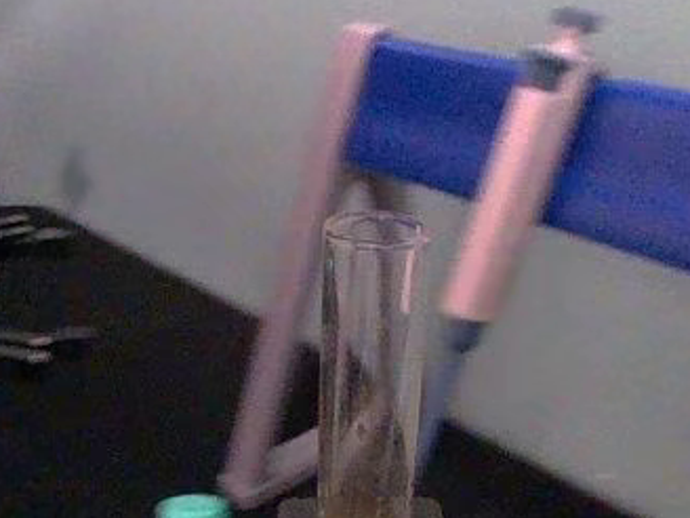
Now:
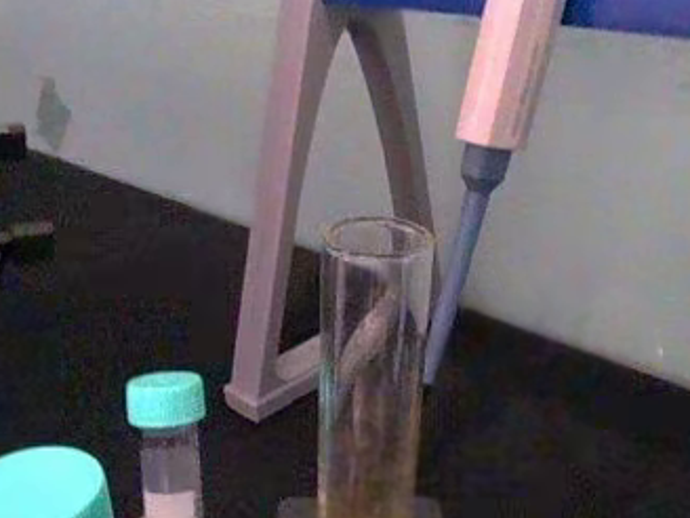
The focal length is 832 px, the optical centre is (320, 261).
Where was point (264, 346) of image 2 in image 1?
[264, 436]
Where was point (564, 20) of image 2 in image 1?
[539, 223]
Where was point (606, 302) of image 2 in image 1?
[565, 428]
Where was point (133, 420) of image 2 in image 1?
out of view
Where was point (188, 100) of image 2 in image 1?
[207, 192]
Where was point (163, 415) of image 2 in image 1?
out of view
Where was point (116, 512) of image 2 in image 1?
out of view
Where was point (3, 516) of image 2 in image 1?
out of view
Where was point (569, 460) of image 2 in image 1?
out of view
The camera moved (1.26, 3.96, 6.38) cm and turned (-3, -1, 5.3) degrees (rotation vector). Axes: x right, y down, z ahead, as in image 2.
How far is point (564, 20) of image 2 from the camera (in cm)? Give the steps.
Same point in image 1: (539, 223)
Lens distortion: small
Without the rotation = (539, 223) rotated by (3, 1, -5.3) degrees = (549, 158)
Parallax in y = 158 - 20 = 138 px
Pixels from centre = 158 - 261 = -103 px
Depth = (focal length · move down - pixels from centre · move ahead) / parallax = (832 · 3.96 - (-103) · 6.38) / 138 = (3294.72 - (-657.14)) / 138 = 3951.86 / 138 = 28.6 cm
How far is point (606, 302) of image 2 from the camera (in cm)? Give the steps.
Same point in image 1: (565, 428)
Lens distortion: small
Without the rotation = (565, 428) rotated by (3, 1, -5.3) degrees = (591, 360)
Parallax in y = 360 - 302 = 58 px
Pixels from centre = 360 - 261 = 99 px
Depth = (focal length · move down - pixels from centre · move ahead) / parallax = (832 · 3.96 - 99 · 6.38) / 58 = (3294.72 - 631.62) / 58 = 2663.1 / 58 = 45.9 cm
